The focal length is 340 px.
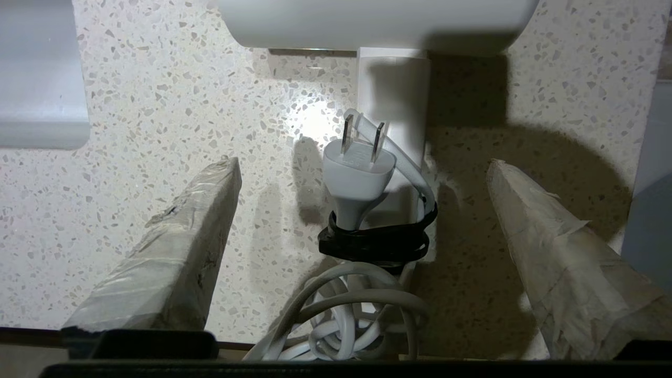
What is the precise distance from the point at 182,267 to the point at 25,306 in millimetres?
256

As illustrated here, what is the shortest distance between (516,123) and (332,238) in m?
0.12

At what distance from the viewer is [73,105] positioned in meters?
0.21

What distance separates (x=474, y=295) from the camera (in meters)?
0.21

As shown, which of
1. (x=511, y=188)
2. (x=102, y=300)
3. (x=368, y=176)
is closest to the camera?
(x=102, y=300)

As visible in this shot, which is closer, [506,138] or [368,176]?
[368,176]

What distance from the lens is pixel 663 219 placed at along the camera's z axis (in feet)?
0.63

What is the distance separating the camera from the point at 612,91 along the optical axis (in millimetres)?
177

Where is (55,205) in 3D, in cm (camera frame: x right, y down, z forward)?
(-18.4, 1.0, 22.4)

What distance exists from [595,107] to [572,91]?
1.5 cm

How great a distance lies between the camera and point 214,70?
197mm

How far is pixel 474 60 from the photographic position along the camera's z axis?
0.595 feet

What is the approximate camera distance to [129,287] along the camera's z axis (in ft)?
0.23

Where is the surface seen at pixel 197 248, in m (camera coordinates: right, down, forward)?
(-0.034, 0.015, 0.085)

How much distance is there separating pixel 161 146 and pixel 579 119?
0.793 feet

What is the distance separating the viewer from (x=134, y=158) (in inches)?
8.35

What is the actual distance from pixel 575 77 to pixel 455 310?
148 millimetres

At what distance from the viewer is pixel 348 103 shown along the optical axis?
0.19 meters

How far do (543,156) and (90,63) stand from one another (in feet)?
0.89

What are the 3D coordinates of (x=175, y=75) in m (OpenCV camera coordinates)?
(-0.094, -0.067, 0.199)

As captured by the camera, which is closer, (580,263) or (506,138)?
(580,263)

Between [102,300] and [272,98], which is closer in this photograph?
[102,300]

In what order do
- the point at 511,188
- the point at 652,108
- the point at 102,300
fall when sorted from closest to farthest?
the point at 102,300 < the point at 511,188 < the point at 652,108
